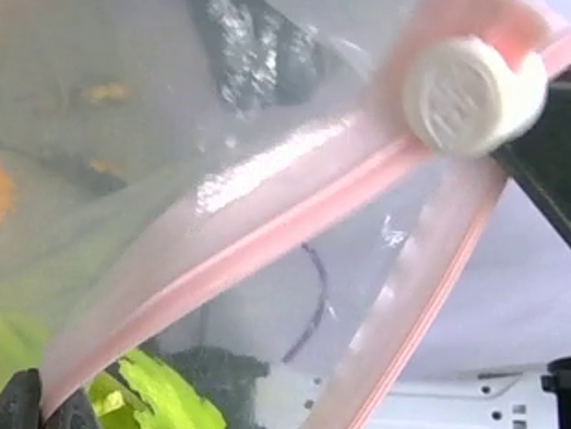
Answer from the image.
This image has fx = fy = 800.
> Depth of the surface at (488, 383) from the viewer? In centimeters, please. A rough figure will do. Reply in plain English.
Approximately 54 cm.
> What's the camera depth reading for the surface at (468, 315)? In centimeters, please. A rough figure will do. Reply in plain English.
It's roughly 84 cm from the lens.
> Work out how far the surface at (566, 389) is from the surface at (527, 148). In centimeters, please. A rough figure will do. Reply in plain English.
Looks like 38 cm.
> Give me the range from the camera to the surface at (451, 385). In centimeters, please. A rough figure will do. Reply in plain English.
55 cm, roughly.
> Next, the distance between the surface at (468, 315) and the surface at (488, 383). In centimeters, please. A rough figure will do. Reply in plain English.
It comes to 31 cm.
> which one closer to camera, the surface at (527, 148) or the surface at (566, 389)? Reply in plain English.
The surface at (527, 148) is nearer.
